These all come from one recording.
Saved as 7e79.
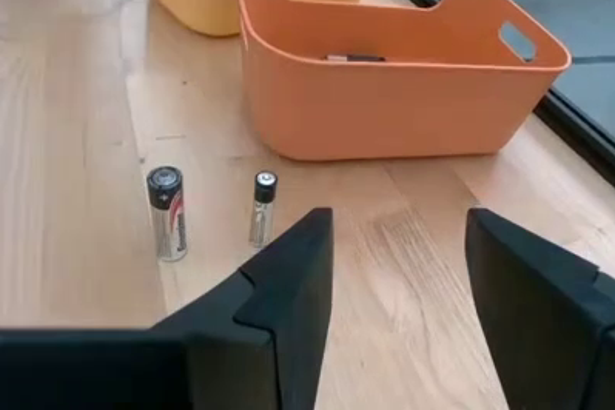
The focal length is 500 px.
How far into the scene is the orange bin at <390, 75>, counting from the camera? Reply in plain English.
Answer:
I'd estimate 26 cm.
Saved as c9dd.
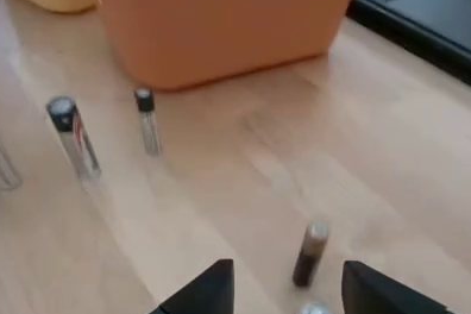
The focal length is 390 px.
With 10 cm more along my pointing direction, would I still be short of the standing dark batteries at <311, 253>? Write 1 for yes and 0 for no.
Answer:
0
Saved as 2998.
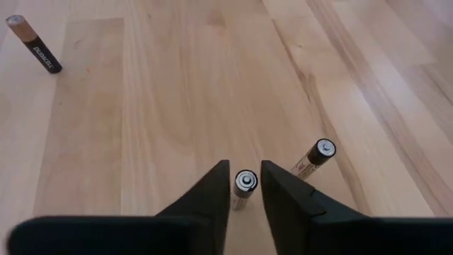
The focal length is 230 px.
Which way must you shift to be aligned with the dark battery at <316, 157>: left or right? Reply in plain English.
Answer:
Going by the photo, right.
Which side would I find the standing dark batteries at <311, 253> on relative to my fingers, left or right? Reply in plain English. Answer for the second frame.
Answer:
The answer is right.
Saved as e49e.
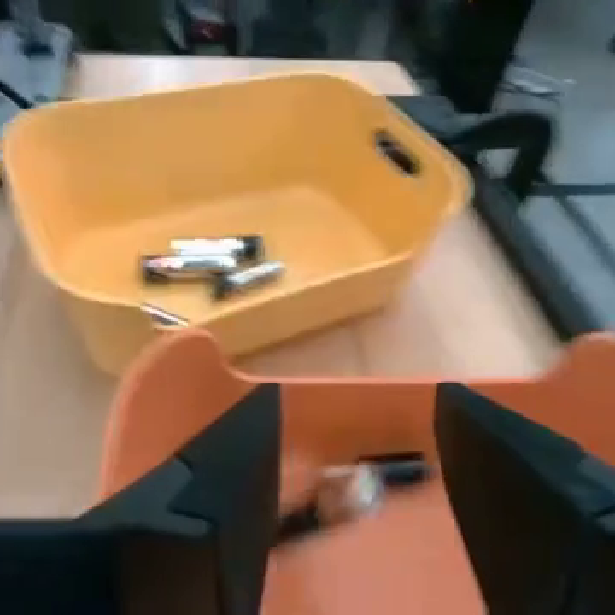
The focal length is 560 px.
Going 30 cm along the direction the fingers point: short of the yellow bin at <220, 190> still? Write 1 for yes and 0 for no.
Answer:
0
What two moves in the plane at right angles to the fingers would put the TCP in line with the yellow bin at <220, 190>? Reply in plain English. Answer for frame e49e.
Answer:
Shift it 7 cm left and 0 cm up.
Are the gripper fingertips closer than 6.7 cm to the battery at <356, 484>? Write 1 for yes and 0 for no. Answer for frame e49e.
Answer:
0
